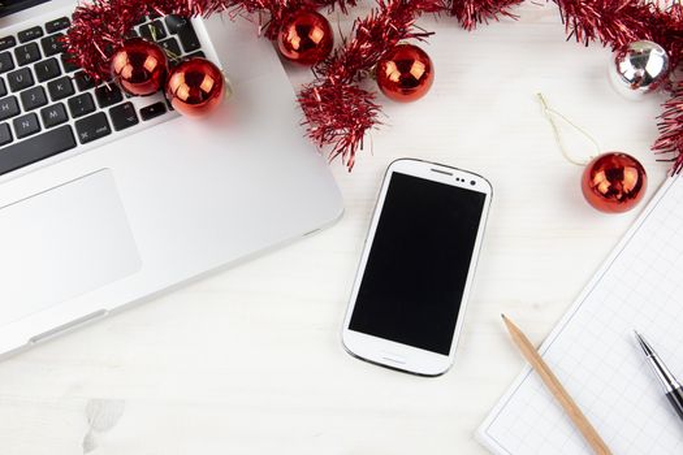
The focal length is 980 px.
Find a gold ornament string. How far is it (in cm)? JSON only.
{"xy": [558, 135], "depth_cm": 63.9}
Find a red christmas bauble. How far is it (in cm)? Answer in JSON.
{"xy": [614, 182], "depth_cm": 60.5}
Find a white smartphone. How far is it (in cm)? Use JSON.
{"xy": [418, 268], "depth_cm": 62.2}
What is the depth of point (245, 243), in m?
0.610
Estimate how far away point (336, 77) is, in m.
0.619
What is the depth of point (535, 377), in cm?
60.6
